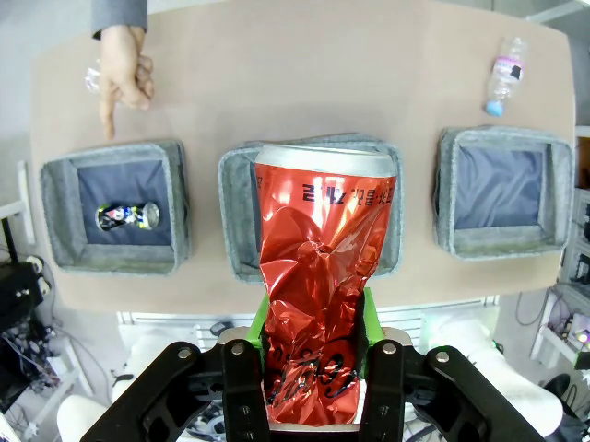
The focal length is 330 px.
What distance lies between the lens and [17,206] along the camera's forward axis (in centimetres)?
139.6

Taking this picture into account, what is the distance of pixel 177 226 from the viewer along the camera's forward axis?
0.525 metres

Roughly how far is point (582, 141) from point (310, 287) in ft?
6.829

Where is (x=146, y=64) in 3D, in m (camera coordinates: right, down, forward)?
(-0.219, -0.231, 0.405)

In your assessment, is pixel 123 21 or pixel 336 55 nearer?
pixel 123 21

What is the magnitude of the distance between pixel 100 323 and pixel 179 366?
6.653 feet

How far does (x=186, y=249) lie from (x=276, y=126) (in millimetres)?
268

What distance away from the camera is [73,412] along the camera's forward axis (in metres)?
0.507

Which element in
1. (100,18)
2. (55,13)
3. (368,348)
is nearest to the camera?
(368,348)

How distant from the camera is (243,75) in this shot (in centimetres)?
52.8

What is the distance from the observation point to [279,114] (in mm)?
547

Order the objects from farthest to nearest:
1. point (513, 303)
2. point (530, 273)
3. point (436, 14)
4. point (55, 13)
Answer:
1. point (513, 303)
2. point (55, 13)
3. point (530, 273)
4. point (436, 14)

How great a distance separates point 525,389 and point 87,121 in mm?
1023

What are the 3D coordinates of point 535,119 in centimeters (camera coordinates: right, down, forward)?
(48.0, -21.8, 53.7)

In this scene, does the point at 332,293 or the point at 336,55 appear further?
the point at 336,55

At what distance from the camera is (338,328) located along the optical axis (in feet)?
0.396

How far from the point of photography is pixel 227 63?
522mm

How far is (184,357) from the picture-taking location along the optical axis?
10.3cm

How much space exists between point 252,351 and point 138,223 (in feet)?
1.709

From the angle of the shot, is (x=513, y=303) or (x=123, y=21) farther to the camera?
(x=513, y=303)

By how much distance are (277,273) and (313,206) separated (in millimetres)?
27

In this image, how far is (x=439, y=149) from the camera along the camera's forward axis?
56.0 centimetres

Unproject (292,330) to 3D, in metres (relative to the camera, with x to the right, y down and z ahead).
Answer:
(-0.002, 0.037, 0.115)
